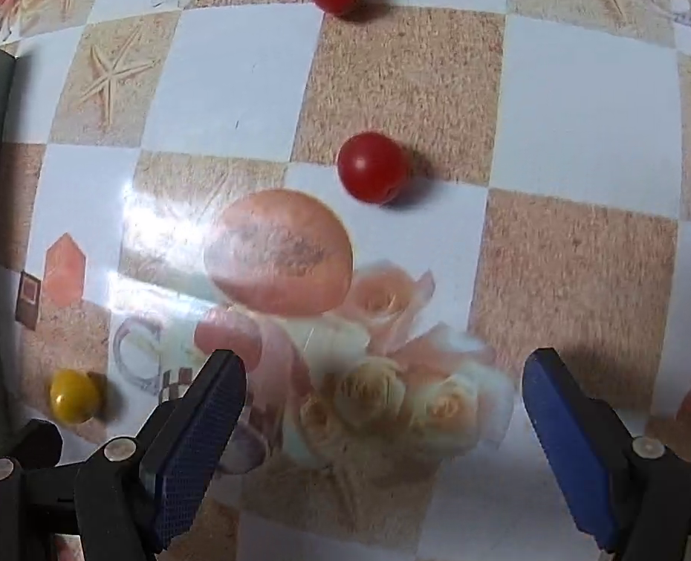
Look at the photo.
Input: camera to pixel (x=651, y=96) distance pls
(in centimetres) Round it. Tell me briefly.
Output: Close to 12 cm.
Input: Please determine whether pixel (x=504, y=51) is closer to the camera than pixel (x=4, y=112). True or false?
Output: True.
Input: How far back from the lens is pixel (x=411, y=70)? (in centimetres) Round it. Tell me briefly.
Output: It's 14 cm away.
Input: Estimate how far from the lens pixel (x=218, y=414) is. (in centimetres) Round it. Tell me briefly.
Output: It's roughly 10 cm from the lens.
Input: From the camera, how far is pixel (x=581, y=461)? (in centimetres) Round it. Tell me briefly.
Output: Looks like 8 cm.
Input: What's the 3D distance pixel (x=4, y=112) to pixel (x=411, y=70)? (in centimetres) Round it. Tell me briefly.
Output: 22 cm or so.
Input: In this picture, how far from the camera is pixel (x=147, y=394)? (in centimetres) Round it. Tell me briefly.
Output: The depth is 16 cm.
Input: Distance between pixel (x=218, y=414) and pixel (x=651, y=96) please
(in centimetres) Round it. Tell me briefly.
Output: Around 16 cm.
